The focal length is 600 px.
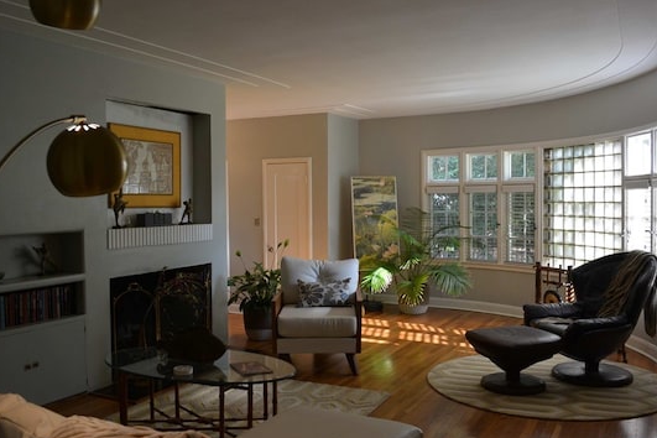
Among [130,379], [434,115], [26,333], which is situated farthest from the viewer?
[434,115]

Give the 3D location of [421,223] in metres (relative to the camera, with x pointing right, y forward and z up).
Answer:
(1.23, 8.01, -0.06)

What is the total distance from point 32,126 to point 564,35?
146 inches

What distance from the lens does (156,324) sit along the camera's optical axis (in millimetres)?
5046

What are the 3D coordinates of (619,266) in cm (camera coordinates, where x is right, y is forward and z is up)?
(237, 495, -39)

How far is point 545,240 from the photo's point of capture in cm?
709

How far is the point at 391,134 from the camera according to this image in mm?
8212

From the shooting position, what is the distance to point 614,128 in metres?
6.09

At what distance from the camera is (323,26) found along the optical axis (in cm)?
389

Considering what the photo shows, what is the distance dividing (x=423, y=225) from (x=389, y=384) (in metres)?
3.61

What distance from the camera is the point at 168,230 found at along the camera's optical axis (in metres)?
5.20

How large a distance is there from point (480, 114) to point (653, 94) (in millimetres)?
2380

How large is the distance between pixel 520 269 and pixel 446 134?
1.96 m

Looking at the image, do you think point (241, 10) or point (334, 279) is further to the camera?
point (334, 279)

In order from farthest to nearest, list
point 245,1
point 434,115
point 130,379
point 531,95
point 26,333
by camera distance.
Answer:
point 434,115, point 531,95, point 130,379, point 26,333, point 245,1

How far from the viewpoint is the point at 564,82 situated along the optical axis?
5916mm

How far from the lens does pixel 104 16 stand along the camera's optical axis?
3.66 meters

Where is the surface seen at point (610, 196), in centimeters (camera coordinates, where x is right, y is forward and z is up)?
(287, 619, 23)

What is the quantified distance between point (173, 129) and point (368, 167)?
11.3 feet

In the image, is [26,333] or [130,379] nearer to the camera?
[26,333]

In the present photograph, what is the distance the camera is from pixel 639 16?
3783 millimetres

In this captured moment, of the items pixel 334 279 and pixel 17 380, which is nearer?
pixel 17 380

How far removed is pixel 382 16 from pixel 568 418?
280cm
